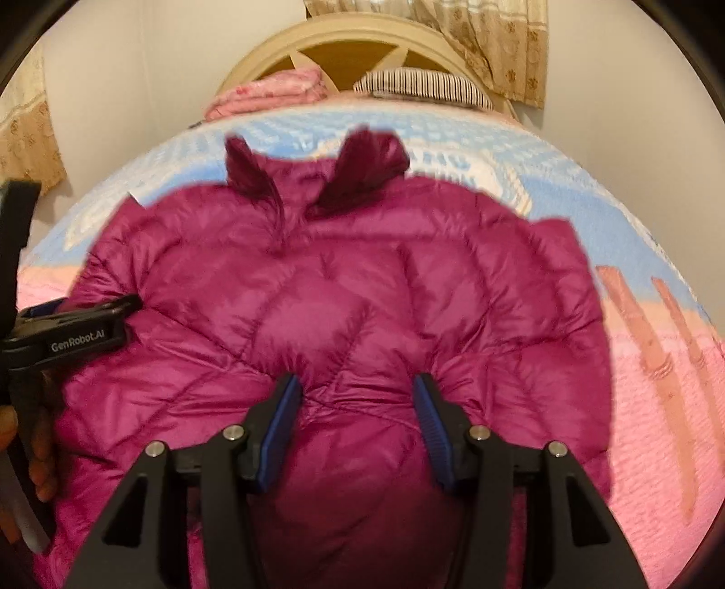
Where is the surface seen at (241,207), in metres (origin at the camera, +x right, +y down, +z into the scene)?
(-0.094, -0.084, 0.206)

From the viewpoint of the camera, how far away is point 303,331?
118 millimetres

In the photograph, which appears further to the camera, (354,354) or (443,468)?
(354,354)

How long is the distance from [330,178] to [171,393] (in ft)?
0.579

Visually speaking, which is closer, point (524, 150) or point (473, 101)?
point (524, 150)

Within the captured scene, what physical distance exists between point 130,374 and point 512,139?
32.66 inches

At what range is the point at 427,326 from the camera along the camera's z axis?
13.0cm

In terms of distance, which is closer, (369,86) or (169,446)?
(169,446)

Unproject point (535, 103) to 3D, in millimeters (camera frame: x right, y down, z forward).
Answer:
(992, -1131, 966)

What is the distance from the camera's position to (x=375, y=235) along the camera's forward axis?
18.9 cm

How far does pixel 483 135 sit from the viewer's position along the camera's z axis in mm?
523

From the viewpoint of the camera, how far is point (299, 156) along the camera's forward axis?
36.7 cm

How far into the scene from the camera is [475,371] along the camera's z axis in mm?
113

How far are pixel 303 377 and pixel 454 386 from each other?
0.064 meters

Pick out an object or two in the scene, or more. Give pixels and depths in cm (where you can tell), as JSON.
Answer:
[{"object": "jacket", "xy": [344, 290], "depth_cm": 13.7}, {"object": "headboard", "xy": [357, 41]}]

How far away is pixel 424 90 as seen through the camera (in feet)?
2.930

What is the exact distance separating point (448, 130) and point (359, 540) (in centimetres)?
69.7

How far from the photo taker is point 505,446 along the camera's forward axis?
0.064 m
